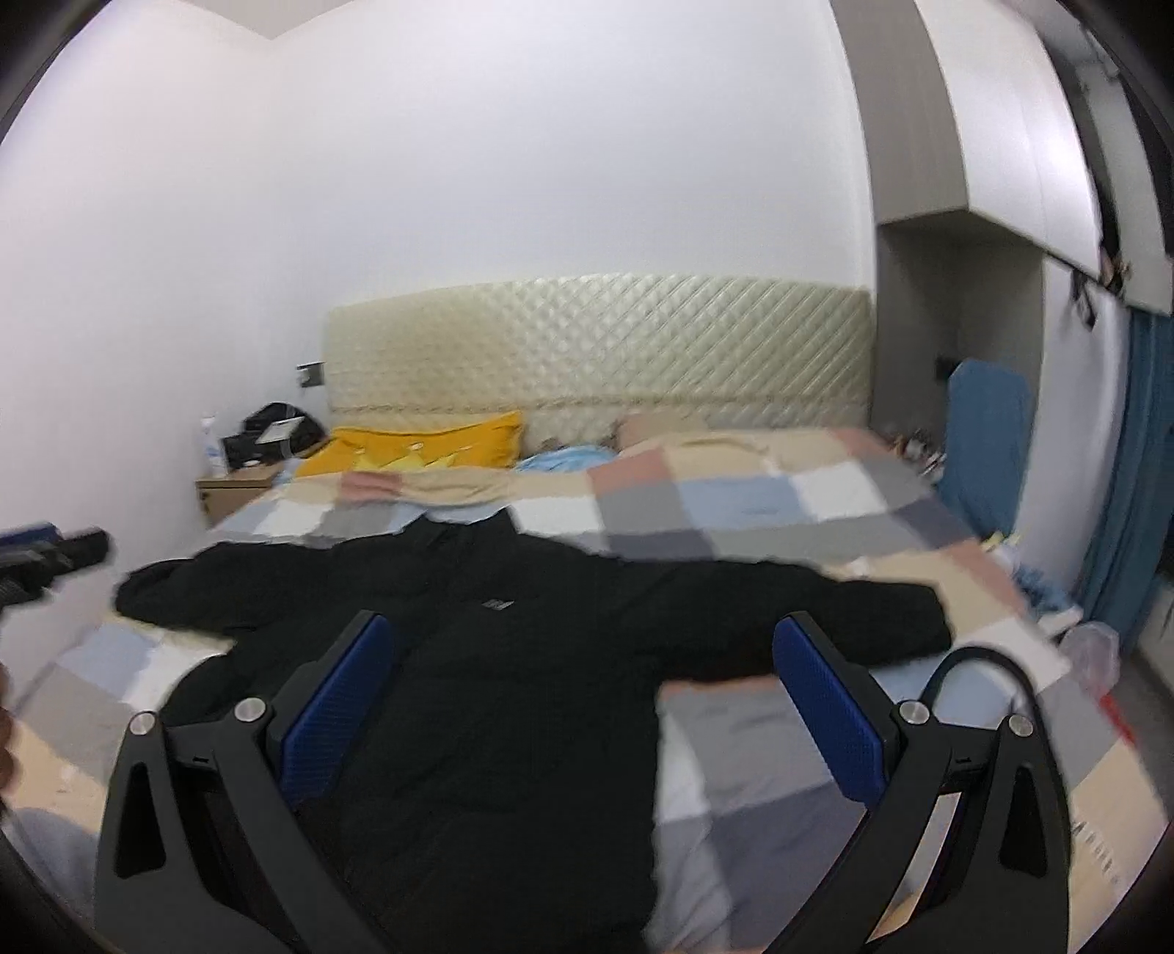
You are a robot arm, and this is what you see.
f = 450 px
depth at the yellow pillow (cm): 115.4
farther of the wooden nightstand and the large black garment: wooden nightstand
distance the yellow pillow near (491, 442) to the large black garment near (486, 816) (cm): 96.4
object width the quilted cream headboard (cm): 45.9
